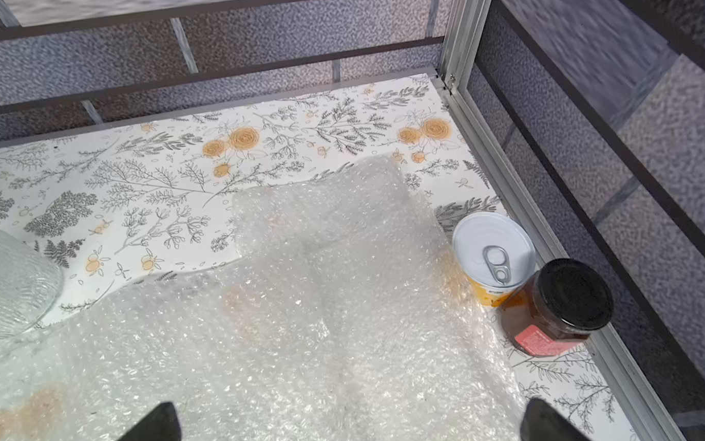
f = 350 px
The surface at (677,188) has a depth from the camera of 30.8 cm.
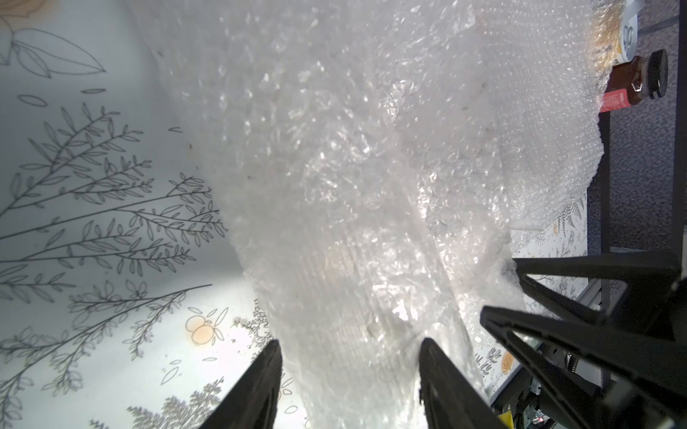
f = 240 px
The surface at (232,397) has a depth from the camera of 6.8 cm.
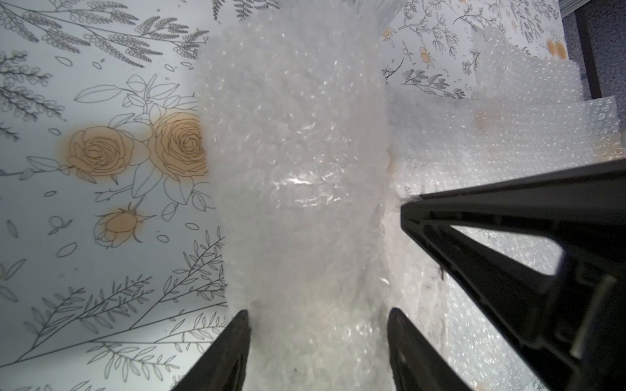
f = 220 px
The surface at (238,285) has a depth from the camera of 13.4 cm.
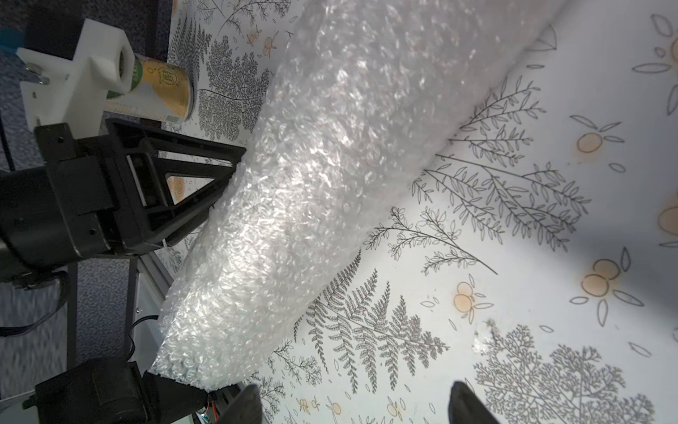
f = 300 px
The surface at (238,251) has a depth from the camera of 16.1 cm.
